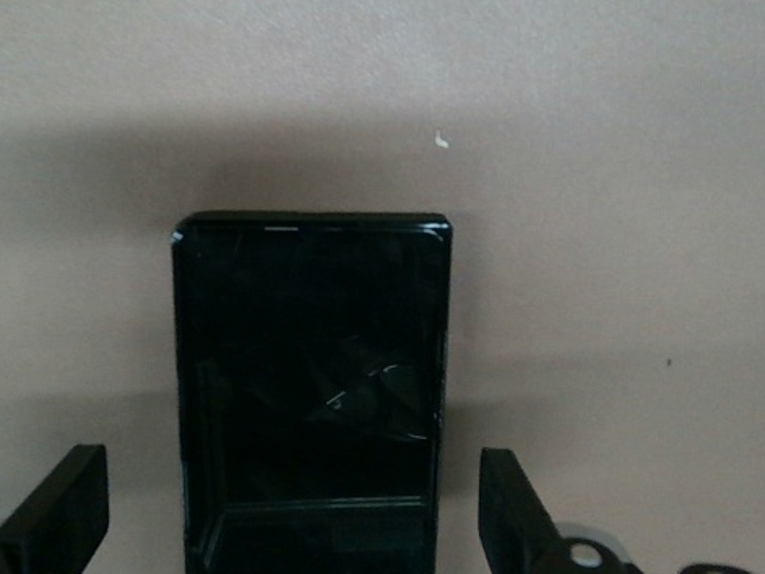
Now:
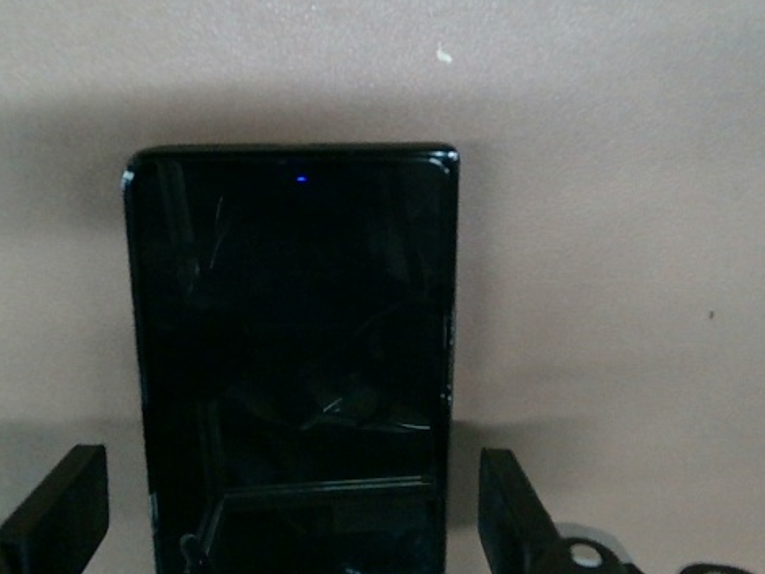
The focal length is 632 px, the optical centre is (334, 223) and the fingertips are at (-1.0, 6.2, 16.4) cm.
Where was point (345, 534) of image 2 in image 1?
[344, 552]
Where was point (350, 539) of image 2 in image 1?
[349, 555]
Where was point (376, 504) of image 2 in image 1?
[373, 525]
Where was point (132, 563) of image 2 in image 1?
[166, 536]
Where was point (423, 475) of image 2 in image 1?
[420, 496]
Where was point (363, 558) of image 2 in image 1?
[361, 567]
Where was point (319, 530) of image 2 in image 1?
[318, 547]
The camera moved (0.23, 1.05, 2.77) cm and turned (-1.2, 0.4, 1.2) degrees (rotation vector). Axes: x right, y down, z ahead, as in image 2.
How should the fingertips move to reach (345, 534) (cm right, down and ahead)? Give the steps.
Same point in image 1: (344, 552)
Lens distortion: small
With the camera's turn undone = (344, 552) rotated by (1.2, -0.4, -1.2) degrees = (346, 535)
Shift in x = 346 - 345 = 1 px, too small to triangulate
Depth: about 14.7 cm
Right of the camera = (x - centre x) * depth / focal length = (345 - 334) * 14.7 / 632 = 0.3 cm
Down from the camera = (y - centre y) * depth / focal length = (534 - 223) * 14.7 / 632 = 7.2 cm
From the fingertips = (right, down, depth) - fingertips = (0.3, 7.2, 14.7) - (-1.0, 6.2, 16.4) = (1.3, 1.0, -1.7) cm
Between the fingers? yes
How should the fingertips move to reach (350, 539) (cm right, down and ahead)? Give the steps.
Same point in image 1: (349, 555)
Lens distortion: small, but the point shifts too little to triangulate reliably
Depth: about 14.7 cm
Right of the camera = (x - centre x) * depth / focal length = (350 - 334) * 14.7 / 632 = 0.4 cm
Down from the camera = (y - centre y) * depth / focal length = (539 - 223) * 14.7 / 632 = 7.3 cm
From the fingertips = (right, down, depth) - fingertips = (0.4, 7.3, 14.7) - (-1.0, 6.2, 16.4) = (1.4, 1.1, -1.7) cm
Between the fingers? maybe
